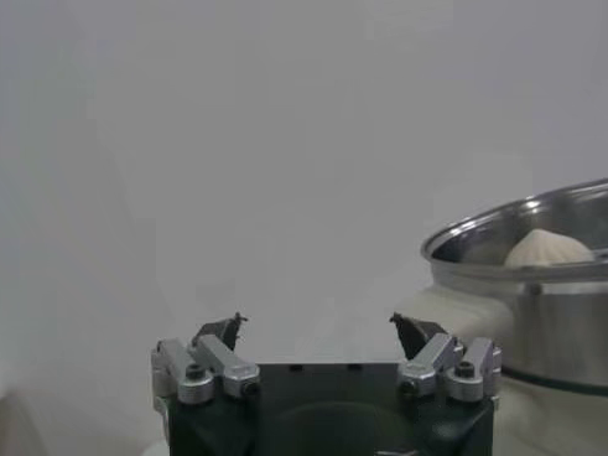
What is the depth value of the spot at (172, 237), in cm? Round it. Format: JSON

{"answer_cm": 62}

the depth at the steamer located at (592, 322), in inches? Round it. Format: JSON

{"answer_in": 8}

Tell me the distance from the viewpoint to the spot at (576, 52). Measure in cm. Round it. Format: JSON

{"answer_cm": 64}

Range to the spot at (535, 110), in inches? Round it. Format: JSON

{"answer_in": 25}

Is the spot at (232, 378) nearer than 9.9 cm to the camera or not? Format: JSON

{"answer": false}

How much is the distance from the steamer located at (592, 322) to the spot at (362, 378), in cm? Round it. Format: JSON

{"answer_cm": 14}

